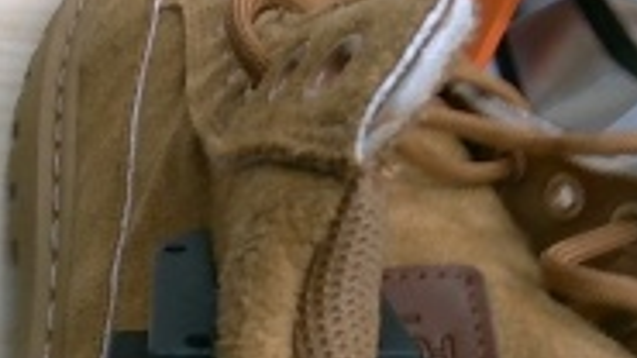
The spot at (521,314) appears at a camera distance of 0.11 meters.
Relative to the camera, the spot at (518,273) is deeper than the spot at (249,280) by 0.04 meters.
Of the spot at (569,46) and the spot at (77,239), the shallower in depth is the spot at (77,239).
Of the spot at (356,184) and the spot at (449,204), the one nearer the lens is the spot at (356,184).
